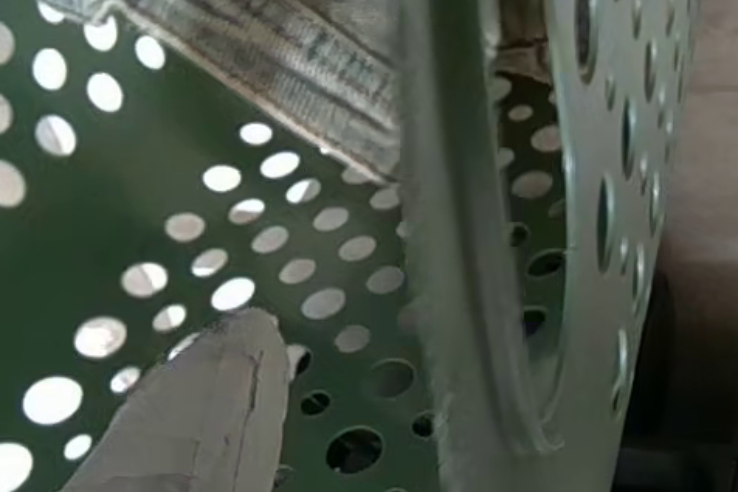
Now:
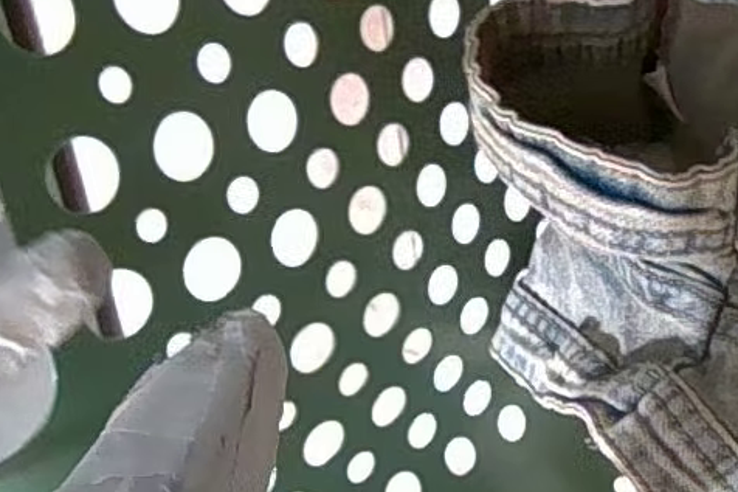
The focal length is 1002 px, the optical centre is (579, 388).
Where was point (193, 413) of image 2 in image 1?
on the gripper
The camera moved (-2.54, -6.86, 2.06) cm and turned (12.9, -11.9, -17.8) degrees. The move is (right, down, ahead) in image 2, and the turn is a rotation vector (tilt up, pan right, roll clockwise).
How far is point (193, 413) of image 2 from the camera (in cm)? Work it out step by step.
Match in image 1: it moves with the camera, so can't triangulate
Estimated depth ≈ 9.8 cm
